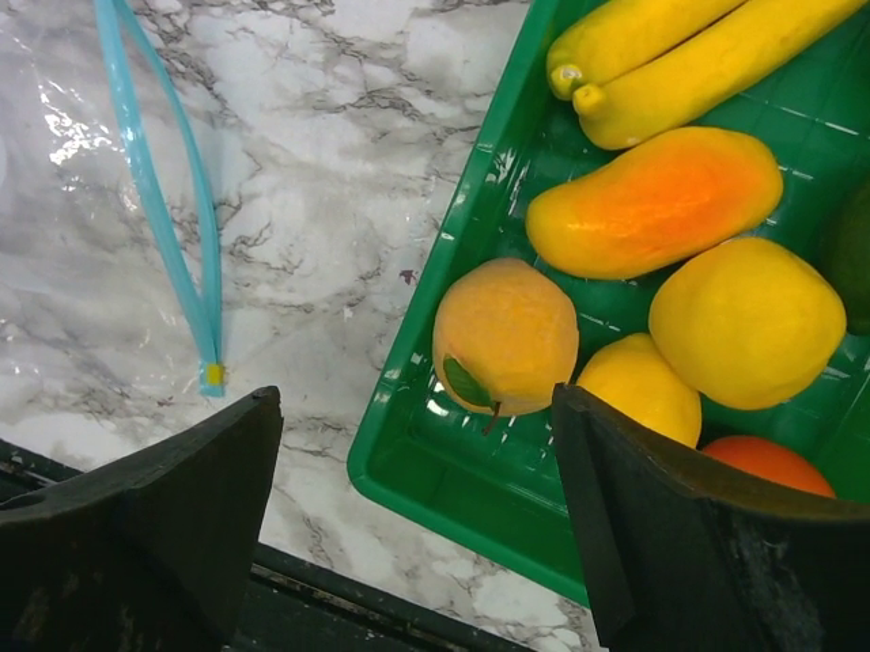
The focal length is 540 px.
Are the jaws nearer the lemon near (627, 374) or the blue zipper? Closest is the lemon.
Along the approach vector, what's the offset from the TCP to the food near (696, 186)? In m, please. 0.121 metres from the fingertips.
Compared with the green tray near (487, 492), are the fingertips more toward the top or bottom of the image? The fingertips are closer to the top edge than the green tray near (487, 492).
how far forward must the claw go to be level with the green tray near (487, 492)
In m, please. Approximately 0.048 metres.
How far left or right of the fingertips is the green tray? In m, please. Roughly 0.034 metres to the right for the green tray.
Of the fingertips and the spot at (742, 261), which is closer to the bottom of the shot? The fingertips are nearer the bottom of the shot than the spot at (742, 261).
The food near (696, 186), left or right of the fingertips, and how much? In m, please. From here, 0.122 metres to the right.
